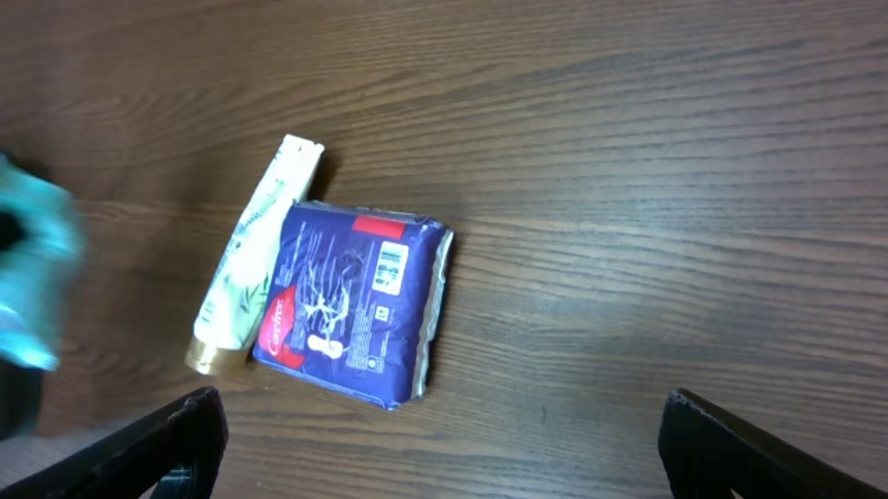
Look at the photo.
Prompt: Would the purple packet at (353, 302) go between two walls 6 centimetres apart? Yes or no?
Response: no

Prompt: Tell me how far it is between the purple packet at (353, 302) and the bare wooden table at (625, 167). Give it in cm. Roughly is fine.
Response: about 21 centimetres

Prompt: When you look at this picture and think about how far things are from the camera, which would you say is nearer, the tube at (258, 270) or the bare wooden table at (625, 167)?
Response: the bare wooden table

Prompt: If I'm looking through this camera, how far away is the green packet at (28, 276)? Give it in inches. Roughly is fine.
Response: about 10 inches

